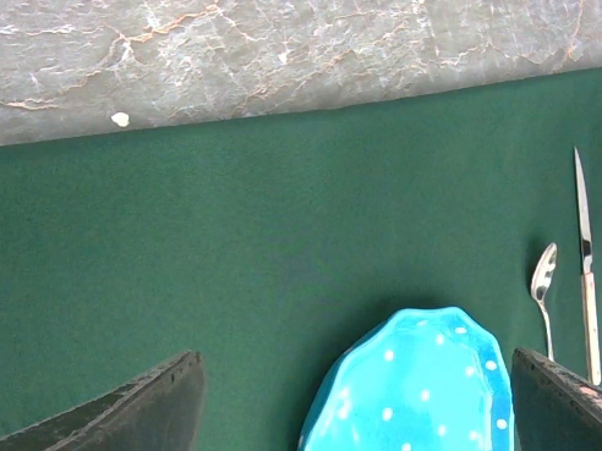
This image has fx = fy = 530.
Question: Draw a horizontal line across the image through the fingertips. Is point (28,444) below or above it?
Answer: Below

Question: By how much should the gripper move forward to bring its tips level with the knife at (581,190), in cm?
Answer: 31.2 centimetres

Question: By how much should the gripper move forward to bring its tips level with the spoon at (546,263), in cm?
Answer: 22.3 centimetres

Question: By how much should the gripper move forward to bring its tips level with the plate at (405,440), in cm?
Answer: 7.0 centimetres

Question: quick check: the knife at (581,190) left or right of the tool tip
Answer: Right

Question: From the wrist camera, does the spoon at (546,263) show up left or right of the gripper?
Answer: Right

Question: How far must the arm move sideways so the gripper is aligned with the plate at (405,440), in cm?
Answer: 3.2 centimetres right

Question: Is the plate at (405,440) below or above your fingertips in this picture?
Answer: Below

